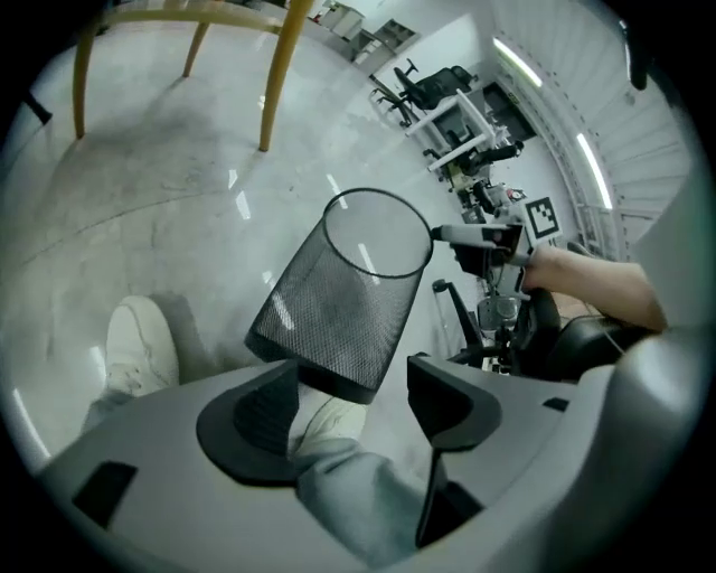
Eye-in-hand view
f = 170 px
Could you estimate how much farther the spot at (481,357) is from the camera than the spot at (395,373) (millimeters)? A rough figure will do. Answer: around 125 mm
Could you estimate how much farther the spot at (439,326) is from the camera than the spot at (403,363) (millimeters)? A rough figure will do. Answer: around 212 mm
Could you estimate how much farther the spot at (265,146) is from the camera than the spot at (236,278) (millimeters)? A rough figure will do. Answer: around 64 mm
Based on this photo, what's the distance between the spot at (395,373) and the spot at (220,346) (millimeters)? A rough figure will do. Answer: around 442 mm
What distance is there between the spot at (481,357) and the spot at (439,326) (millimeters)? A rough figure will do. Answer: around 231 mm
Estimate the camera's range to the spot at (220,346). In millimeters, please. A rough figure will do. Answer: around 219 mm
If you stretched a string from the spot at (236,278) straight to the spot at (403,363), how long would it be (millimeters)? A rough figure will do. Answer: around 498 mm
